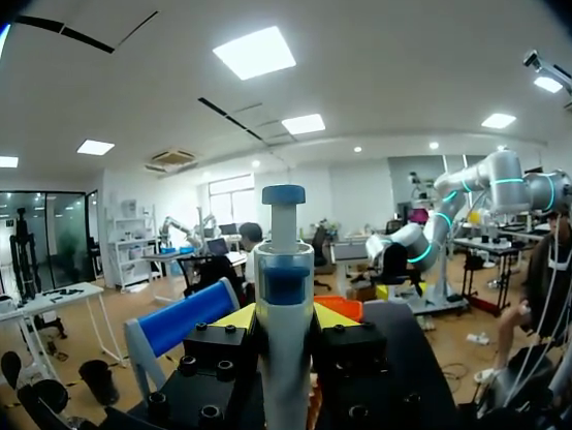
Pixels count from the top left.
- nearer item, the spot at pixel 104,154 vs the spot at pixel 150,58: The spot at pixel 150,58
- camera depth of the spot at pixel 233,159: 4.53 m
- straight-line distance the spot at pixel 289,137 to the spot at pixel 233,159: 1.35 m
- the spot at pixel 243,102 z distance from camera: 2.49 m
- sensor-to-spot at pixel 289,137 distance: 3.95 m
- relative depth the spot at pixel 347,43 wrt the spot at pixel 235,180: -4.64 m
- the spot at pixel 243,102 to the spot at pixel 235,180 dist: 3.77 m
